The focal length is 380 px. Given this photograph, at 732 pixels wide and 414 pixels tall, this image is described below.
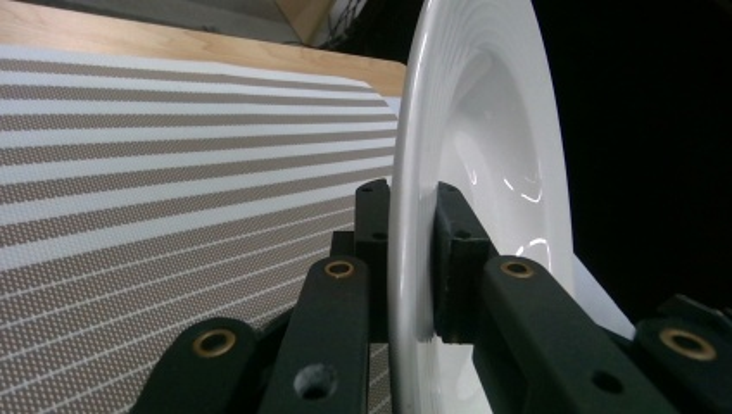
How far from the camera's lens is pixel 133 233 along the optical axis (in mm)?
200

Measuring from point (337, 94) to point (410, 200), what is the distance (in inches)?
13.70

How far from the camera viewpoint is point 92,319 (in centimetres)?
16.8

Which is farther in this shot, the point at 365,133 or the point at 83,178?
the point at 365,133

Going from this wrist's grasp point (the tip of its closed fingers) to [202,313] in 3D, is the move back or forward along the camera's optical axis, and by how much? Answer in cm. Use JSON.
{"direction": "forward", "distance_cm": 8.5}

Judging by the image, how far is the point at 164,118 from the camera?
10.09 inches

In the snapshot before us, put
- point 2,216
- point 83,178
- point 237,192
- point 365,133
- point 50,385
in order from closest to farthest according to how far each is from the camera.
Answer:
1. point 50,385
2. point 2,216
3. point 83,178
4. point 237,192
5. point 365,133

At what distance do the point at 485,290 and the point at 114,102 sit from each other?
264 mm

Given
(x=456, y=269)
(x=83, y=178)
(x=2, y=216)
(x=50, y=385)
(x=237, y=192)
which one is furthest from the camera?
(x=237, y=192)

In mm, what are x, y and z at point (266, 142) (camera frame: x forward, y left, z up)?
(298, 79, 52)

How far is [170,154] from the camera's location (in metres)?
0.242

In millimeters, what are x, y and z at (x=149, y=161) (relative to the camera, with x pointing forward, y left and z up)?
(231, 134, 29)

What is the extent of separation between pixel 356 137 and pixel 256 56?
0.140 m

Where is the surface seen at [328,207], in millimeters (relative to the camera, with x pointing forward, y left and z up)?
(293, 29, 0)

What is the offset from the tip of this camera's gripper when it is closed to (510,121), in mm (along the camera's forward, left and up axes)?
(75, -62, 45)

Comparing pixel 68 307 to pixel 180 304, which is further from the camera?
pixel 180 304

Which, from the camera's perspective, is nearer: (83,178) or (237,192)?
(83,178)

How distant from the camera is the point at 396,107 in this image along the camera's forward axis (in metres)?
0.457

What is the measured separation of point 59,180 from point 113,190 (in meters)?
0.024

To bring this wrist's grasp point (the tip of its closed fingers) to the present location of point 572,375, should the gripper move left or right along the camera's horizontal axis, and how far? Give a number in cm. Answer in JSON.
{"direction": "right", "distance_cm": 1.7}

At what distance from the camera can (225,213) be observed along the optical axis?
0.239 metres

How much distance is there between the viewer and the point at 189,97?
279 millimetres

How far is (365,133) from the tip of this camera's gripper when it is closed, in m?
0.285

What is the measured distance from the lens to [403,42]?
1.347 metres

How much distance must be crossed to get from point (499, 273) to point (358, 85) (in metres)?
0.400

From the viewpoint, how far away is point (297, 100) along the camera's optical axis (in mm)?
355

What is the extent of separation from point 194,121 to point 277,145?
6.3 cm
